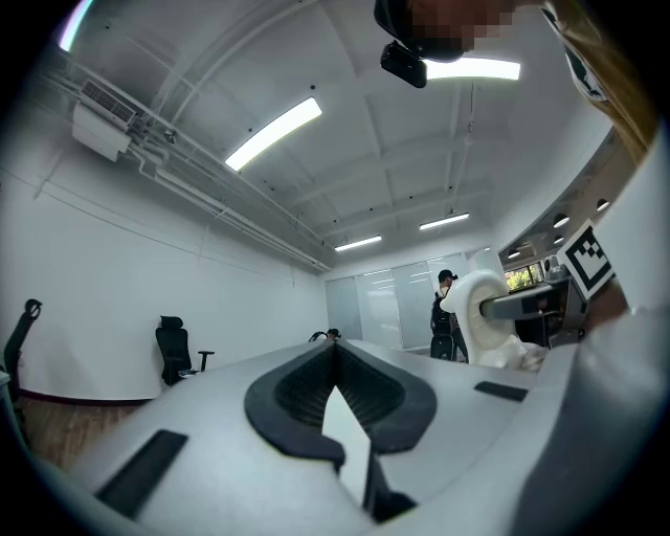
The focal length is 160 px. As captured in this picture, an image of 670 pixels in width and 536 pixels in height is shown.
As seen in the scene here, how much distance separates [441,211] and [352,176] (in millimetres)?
3138

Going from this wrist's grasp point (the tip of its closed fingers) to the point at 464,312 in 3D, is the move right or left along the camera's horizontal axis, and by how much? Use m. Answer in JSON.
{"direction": "right", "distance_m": 0.182}

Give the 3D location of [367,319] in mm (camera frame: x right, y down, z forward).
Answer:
(1029, 1614, 4469)

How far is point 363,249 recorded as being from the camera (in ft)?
16.65

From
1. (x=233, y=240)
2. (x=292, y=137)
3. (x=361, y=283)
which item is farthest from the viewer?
(x=361, y=283)

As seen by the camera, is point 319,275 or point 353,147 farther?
point 319,275

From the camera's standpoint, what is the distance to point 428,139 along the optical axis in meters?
2.13

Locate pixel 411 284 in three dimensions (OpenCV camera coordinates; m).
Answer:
(2.242, 0.537, 4.203)

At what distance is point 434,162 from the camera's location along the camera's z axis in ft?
8.64

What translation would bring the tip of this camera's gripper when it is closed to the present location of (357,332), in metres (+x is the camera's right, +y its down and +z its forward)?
(0.723, 1.963, 4.385)

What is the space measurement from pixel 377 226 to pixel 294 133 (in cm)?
333.1

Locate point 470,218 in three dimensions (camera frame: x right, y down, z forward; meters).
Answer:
(4.221, -1.452, 3.845)

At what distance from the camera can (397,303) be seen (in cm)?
425.1

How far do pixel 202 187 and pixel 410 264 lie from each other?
5.12 meters

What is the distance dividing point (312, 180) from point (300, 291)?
2860 mm

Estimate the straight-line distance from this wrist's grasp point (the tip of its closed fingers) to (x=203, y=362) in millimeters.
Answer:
2485

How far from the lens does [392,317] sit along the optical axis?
4202mm

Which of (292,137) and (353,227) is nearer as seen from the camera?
(292,137)

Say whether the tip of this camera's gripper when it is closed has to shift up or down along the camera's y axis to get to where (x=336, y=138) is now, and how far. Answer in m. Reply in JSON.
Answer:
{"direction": "up", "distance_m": 2.122}

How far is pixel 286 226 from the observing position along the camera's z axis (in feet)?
12.95

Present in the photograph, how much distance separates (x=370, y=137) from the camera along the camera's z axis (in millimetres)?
2084

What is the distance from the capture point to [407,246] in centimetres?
451.3

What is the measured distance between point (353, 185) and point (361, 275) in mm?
2703

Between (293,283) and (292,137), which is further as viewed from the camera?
(293,283)

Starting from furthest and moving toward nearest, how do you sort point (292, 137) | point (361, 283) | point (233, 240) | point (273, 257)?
point (361, 283), point (273, 257), point (233, 240), point (292, 137)

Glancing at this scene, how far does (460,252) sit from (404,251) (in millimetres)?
1643

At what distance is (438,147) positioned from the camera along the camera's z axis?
217.7 centimetres
